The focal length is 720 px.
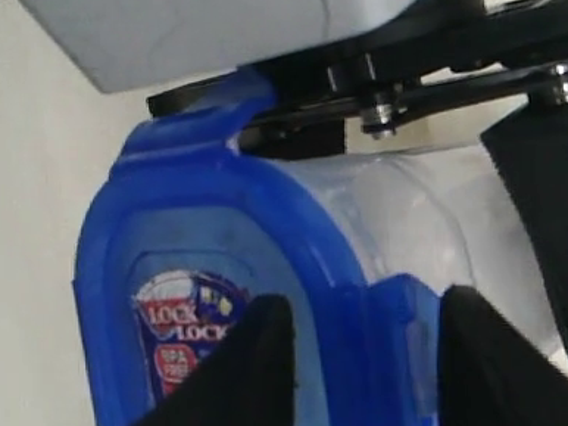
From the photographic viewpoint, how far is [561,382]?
84 mm

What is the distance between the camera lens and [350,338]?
118 millimetres

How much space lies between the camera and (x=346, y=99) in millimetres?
147

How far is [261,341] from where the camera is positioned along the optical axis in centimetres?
9.9

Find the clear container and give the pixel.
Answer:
(453,215)

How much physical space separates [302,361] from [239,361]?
0.031m

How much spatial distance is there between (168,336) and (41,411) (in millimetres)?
170

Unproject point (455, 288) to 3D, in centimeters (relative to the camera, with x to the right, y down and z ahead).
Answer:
(2.8, 1.2, 11.8)

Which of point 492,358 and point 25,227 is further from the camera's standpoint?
point 25,227

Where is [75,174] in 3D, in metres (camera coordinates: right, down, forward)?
(-0.077, -0.014, 0.277)

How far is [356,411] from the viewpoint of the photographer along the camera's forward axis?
119mm

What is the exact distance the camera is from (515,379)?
85 millimetres

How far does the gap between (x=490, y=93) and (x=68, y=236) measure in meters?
0.188

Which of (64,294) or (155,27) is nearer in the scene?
(155,27)

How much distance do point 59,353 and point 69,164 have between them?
0.231ft

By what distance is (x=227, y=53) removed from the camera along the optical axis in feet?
0.375

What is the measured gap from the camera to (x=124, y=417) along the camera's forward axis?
13.9 cm

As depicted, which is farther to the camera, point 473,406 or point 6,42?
point 6,42
